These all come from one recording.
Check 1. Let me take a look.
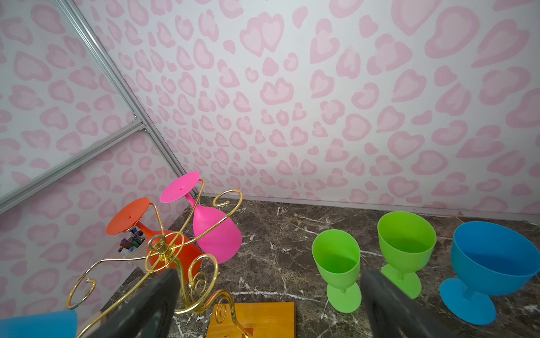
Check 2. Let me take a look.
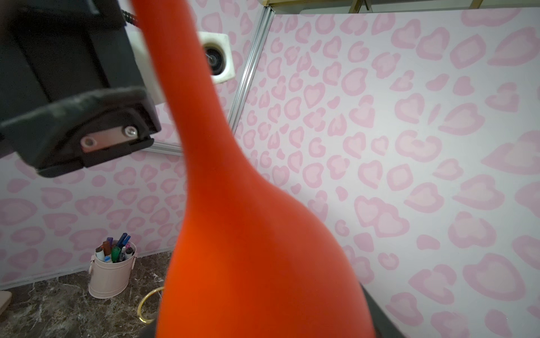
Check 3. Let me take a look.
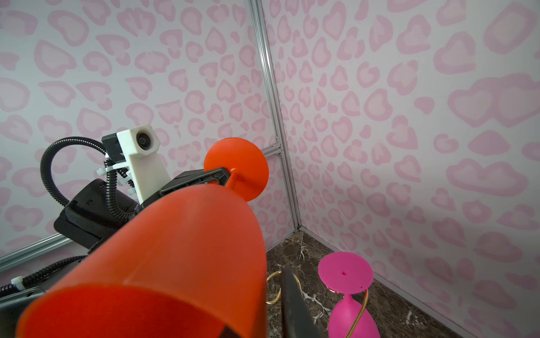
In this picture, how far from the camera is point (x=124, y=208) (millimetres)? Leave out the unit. 252
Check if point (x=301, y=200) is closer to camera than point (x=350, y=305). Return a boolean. false
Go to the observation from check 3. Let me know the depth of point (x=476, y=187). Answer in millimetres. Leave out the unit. 369
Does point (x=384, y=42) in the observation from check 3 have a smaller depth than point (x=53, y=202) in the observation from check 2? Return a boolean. true
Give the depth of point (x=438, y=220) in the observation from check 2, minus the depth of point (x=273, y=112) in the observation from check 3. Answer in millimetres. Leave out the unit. -399
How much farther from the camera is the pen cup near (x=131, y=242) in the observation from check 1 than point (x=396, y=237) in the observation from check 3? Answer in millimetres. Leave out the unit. 108
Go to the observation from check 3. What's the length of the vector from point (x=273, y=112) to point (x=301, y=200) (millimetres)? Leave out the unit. 399
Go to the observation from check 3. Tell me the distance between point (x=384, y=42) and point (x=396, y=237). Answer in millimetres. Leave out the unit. 474
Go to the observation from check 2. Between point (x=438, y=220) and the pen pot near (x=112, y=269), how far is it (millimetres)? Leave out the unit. 796
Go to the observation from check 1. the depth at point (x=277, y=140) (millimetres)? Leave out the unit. 614
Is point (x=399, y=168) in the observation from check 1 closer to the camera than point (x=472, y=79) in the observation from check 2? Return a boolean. false
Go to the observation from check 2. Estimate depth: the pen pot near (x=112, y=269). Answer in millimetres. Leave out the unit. 511
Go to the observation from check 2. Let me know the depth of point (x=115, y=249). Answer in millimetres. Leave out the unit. 554
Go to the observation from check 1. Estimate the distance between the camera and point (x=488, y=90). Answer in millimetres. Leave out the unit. 355
